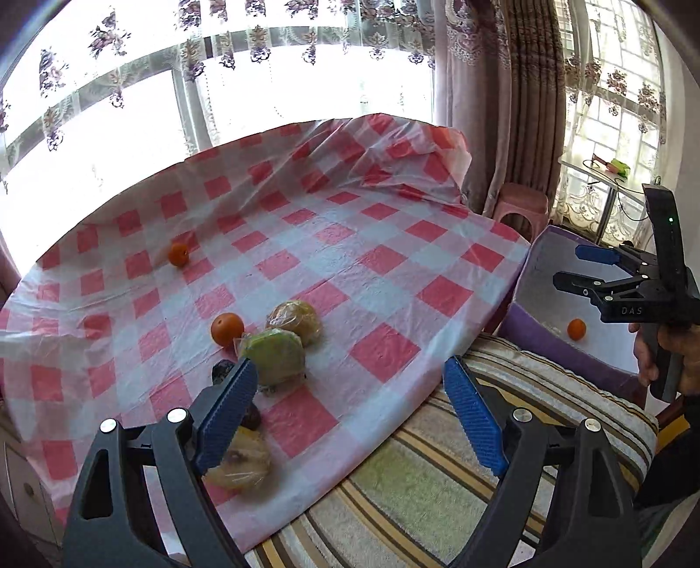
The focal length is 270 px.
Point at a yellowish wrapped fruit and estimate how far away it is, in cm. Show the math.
Location: (294, 321)
Opposite edges: (273, 309), (322, 332)
Span in the image = √((322 − 273)² + (332 − 309)²) = 54 px
Physical span ≈ 5.9 cm
Distance from the camera = focal length × physical span / span in the image = 270 × 5.9 / 54 = 29.5 cm
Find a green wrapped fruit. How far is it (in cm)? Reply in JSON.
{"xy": [273, 356], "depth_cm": 23.2}
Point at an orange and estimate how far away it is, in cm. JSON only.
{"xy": [227, 329], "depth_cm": 27.7}
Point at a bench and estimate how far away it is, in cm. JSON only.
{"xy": [521, 198], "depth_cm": 107.4}
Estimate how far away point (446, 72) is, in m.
0.831
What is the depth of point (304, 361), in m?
0.249
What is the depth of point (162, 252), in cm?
44.5
